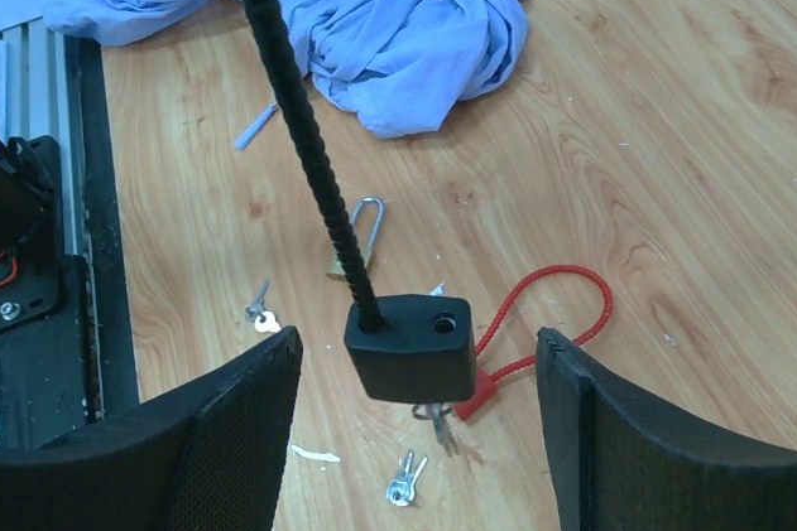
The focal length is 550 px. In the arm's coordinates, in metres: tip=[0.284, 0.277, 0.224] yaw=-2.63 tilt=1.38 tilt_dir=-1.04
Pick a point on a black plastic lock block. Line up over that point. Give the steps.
Black plastic lock block: pixel (414, 358)
Where the gripper would land: (421, 345)
Offset right in the picture ≈ -0.003 m
Offset up in the picture ≈ -0.003 m
Picture right, in the arm's axes = (cos(yaw), sin(yaw)) = (cos(-2.63), sin(-2.63)) = (-0.872, -0.490)
Picture up, in the arm's axes = (-sin(yaw), cos(yaw)) = (0.490, -0.872)
Move = offset right × picture right + offset up × picture up = -0.003 × (-0.872, -0.490) + (-0.003) × (0.490, -0.872) = (0.001, 0.004) m
Target = tip + move = (0.284, 0.277) + (0.001, 0.004) = (0.285, 0.281) m
Distance to move = √(0.001² + 0.004²) = 0.004 m
Lined up to begin with (within 0.02 m)? 0.004 < 0.02, so yes
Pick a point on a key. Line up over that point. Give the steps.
Key: pixel (255, 310)
Where the gripper would land: (421, 345)
Offset right in the picture ≈ -0.156 m
Offset up in the picture ≈ 0.115 m
Picture right, in the arm's axes = (cos(yaw), sin(yaw)) = (cos(-2.63), sin(-2.63)) = (-0.872, -0.490)
Picture up, in the arm's axes = (-sin(yaw), cos(yaw)) = (0.490, -0.872)
Move = offset right × picture right + offset up × picture up = -0.156 × (-0.872, -0.490) + 0.115 × (0.490, -0.872) = (0.192, -0.024) m
Target = tip + move = (0.284, 0.277) + (0.192, -0.024) = (0.476, 0.253) m
Distance to move = √(0.192² + (-0.024)²) = 0.193 m
Lined up to begin with (within 0.02 m)? 0.193 ≥ 0.02, so no
